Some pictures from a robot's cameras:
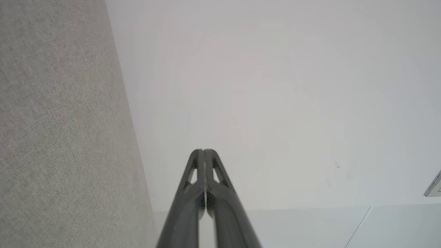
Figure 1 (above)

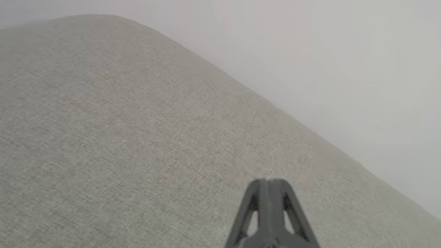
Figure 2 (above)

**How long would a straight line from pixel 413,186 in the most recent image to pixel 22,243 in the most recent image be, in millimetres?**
681mm.

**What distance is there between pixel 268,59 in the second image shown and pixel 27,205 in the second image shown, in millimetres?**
505mm.

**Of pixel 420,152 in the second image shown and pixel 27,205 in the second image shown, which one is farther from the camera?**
Pixel 420,152 in the second image shown.

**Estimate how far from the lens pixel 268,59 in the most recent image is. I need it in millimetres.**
643mm.

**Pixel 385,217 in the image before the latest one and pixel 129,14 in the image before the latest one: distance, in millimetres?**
1080mm.

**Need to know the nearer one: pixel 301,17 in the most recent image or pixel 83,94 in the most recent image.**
Pixel 83,94 in the most recent image.

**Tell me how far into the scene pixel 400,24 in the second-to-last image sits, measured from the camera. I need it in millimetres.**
481mm.

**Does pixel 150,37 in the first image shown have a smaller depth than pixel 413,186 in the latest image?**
Yep.

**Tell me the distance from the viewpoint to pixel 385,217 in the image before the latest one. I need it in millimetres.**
807mm.

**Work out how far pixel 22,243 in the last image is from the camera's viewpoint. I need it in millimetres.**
192mm.

